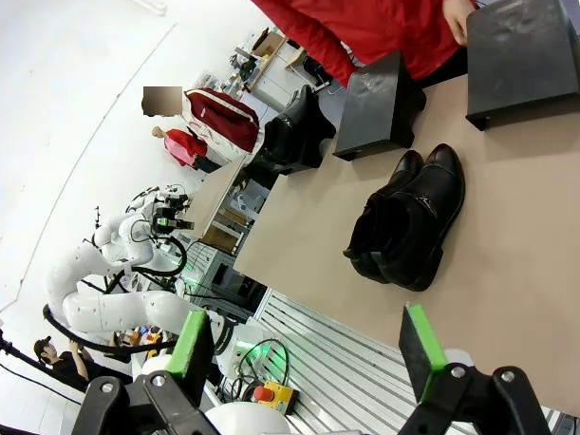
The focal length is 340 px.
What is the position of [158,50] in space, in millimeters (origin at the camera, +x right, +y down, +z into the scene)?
(-1939, -2447, 4392)

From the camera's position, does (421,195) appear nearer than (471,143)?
Yes

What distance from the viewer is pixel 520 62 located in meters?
0.412

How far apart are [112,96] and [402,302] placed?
4877 mm

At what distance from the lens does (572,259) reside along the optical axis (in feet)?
1.002

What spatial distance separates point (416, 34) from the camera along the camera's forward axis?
2.491ft

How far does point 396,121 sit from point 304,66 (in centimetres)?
399.4

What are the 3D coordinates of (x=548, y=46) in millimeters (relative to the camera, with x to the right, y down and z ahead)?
(387, -260, 364)

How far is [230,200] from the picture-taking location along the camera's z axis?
2.114 m

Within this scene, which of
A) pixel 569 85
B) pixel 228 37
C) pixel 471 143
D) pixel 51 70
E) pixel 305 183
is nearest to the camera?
pixel 569 85

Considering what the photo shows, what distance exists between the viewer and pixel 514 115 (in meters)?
0.482

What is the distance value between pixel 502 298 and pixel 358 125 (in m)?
0.546

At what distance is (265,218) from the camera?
4.011 feet

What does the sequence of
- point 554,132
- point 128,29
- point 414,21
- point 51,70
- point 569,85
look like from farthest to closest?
point 128,29
point 51,70
point 414,21
point 554,132
point 569,85

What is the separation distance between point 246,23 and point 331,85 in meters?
1.992

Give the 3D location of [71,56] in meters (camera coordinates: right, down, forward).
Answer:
(-3.105, -2.294, 3.814)

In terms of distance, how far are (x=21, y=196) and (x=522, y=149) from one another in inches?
198.92

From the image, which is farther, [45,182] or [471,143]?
[45,182]

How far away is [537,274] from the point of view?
34.1 cm

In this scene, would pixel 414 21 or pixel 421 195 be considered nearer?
pixel 421 195

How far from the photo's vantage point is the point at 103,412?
7.2 cm

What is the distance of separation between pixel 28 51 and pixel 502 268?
5661mm

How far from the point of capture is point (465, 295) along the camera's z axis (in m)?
0.422
